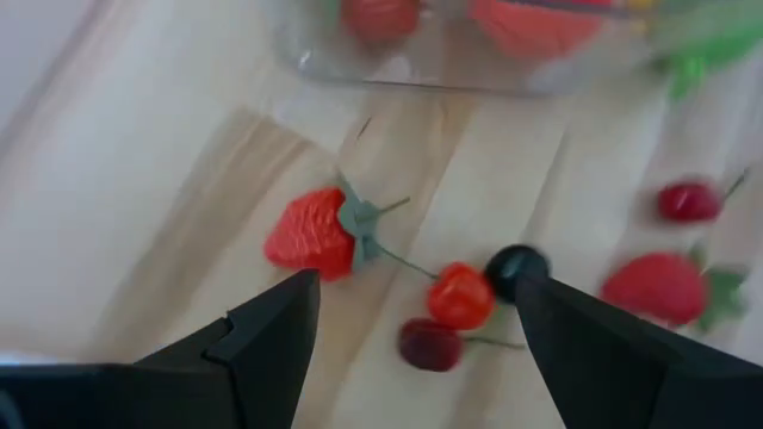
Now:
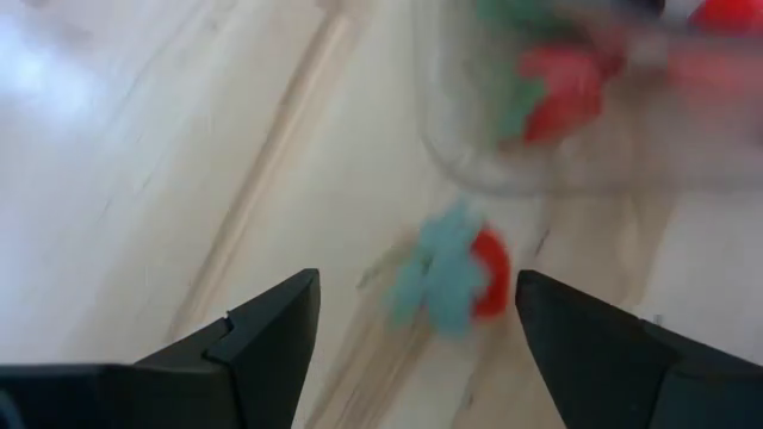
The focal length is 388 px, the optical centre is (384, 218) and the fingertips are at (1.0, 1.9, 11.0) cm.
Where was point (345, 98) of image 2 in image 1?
out of view
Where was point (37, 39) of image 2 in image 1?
out of view
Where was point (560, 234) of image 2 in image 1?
[379, 121]
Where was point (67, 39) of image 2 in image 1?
out of view
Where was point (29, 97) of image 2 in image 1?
out of view
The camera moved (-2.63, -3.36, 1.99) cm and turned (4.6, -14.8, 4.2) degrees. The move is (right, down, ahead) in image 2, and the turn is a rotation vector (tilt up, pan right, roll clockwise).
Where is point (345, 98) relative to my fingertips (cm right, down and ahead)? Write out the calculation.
In image 1: out of view, so can't triangulate
Depth by eye ≈ 14.5 cm
Right of the camera = (x - centre x) × depth / focal length = (345 - 384) × 14.5 / 388 = -1.5 cm
Down from the camera = (y - centre y) × depth / focal length = (98 - 218) × 14.5 / 388 = -4.5 cm
Offset = (right, down, depth) - fingertips = (-1.5, -4.5, 14.5) - (1.0, 1.9, 11.0) = (-2.5, -6.4, 3.5) cm
Between the fingers? no
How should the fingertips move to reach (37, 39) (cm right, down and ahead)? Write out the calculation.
In image 1: out of view, so can't triangulate
Depth by eye ≈ 15.0 cm
Right of the camera ≈ -13.6 cm
Down from the camera ≈ -7.0 cm
Offset = (right, down, depth) - fingertips = (-13.6, -7.0, 15.0) - (1.0, 1.9, 11.0) = (-14.6, -8.9, 4.0) cm
Between the fingers? no
